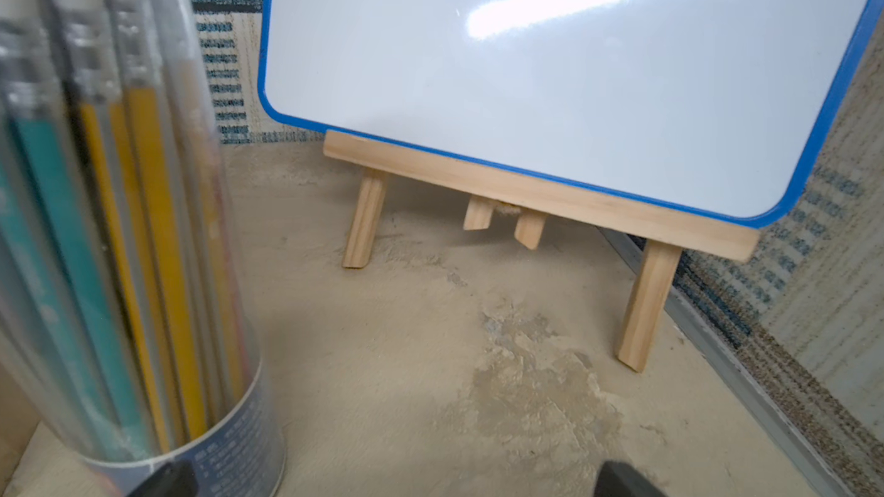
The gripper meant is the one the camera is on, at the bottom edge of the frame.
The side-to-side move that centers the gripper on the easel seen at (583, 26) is 9 cm right.
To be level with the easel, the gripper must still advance 17 cm.
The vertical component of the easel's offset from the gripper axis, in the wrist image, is 9 cm up.
